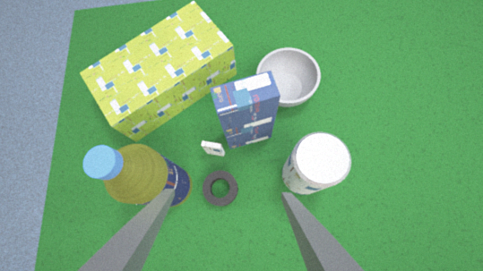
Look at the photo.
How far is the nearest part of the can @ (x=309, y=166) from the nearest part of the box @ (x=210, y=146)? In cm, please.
About 10 cm
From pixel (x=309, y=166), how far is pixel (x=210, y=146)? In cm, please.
About 15 cm
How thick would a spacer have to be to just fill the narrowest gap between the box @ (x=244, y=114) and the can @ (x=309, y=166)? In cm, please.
About 5 cm
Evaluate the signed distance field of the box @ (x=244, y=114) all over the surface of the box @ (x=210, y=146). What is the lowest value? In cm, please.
About 1 cm
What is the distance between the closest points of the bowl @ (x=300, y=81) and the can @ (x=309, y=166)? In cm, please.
About 8 cm
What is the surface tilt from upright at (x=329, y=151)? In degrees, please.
About 90°
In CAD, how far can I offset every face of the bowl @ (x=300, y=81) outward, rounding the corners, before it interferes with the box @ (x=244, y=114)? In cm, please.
About 2 cm
